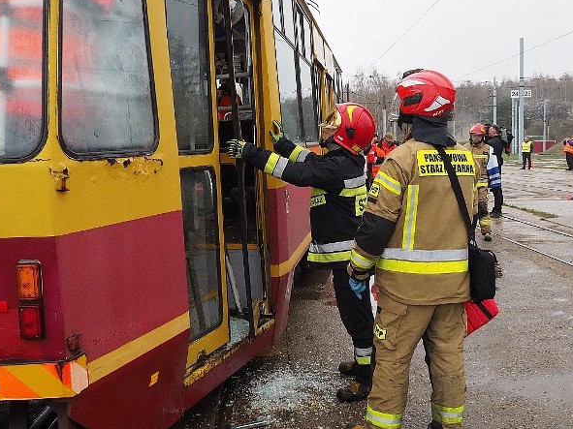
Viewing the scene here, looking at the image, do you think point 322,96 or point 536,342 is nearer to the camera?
point 536,342

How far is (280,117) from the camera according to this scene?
15.9 feet

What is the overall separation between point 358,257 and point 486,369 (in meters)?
2.02

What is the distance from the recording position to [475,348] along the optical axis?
5256 mm

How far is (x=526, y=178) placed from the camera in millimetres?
26533

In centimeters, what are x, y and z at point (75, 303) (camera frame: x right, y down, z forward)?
(-83, 35, 252)

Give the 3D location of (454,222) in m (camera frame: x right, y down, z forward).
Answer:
(0.89, 0.04, 3.32)

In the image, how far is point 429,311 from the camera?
3350 millimetres

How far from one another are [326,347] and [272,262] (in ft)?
4.28

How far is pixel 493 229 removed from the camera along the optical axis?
38.2 feet

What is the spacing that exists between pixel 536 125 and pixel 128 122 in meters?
81.6

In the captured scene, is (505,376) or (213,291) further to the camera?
(505,376)

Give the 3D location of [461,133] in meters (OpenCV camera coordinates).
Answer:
(18.29, -8.53, 65.69)

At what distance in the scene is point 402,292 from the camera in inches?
131

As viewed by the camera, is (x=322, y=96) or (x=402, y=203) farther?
(x=322, y=96)

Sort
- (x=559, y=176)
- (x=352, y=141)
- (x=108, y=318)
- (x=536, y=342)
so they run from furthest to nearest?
(x=559, y=176) → (x=536, y=342) → (x=352, y=141) → (x=108, y=318)

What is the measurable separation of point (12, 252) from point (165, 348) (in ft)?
3.11

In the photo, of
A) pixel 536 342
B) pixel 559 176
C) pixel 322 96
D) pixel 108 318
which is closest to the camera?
pixel 108 318

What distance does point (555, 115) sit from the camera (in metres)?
78.5

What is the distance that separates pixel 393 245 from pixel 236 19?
6.87ft

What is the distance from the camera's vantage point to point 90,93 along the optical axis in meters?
2.70

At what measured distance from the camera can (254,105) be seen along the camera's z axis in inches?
177

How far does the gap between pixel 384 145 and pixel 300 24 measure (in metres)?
9.79
